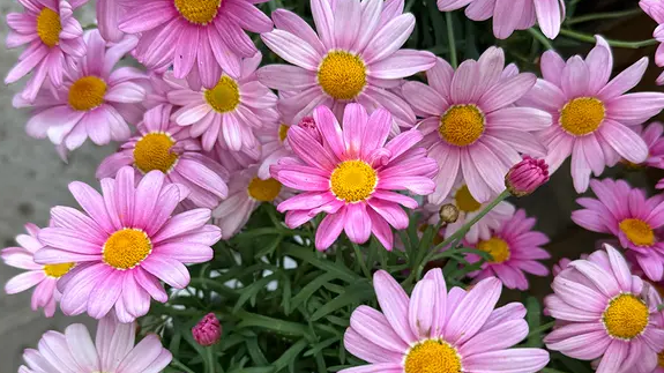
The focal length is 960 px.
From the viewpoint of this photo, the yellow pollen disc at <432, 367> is 24.3 centimetres away.
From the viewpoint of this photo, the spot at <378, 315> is 24.7 centimetres away.
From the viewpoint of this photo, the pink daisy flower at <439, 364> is 24.3 centimetres away.
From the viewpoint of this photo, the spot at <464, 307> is 24.3 centimetres away.
